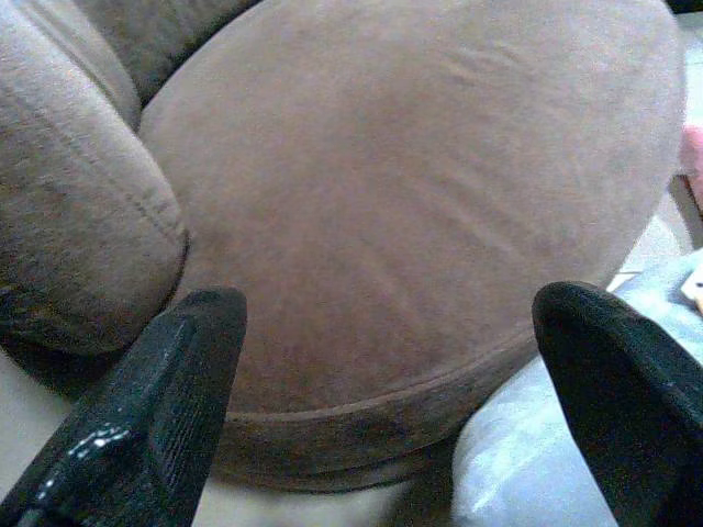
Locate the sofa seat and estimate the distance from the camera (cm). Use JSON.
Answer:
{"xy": [417, 186], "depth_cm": 30.0}

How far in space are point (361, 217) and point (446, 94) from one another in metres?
0.125

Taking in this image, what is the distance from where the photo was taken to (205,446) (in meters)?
0.076

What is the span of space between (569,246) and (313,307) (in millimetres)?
165

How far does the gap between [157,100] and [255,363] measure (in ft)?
1.119

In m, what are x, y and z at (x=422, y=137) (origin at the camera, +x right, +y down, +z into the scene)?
(0.049, -0.091, 0.321)

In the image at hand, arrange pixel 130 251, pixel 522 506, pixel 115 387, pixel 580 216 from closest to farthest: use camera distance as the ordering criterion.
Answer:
pixel 115 387
pixel 522 506
pixel 130 251
pixel 580 216

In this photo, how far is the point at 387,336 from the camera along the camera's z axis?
268 mm

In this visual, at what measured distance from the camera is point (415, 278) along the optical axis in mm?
274

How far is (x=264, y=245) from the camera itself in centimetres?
30.5

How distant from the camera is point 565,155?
30.6cm

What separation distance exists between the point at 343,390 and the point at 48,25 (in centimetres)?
33.8

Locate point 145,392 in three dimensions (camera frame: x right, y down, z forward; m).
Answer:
(-0.028, 0.017, 0.060)

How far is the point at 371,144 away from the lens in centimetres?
32.8

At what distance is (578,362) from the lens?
0.084 m

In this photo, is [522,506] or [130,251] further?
[130,251]

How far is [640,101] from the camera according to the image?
34.2 cm

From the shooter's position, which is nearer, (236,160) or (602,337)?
(602,337)
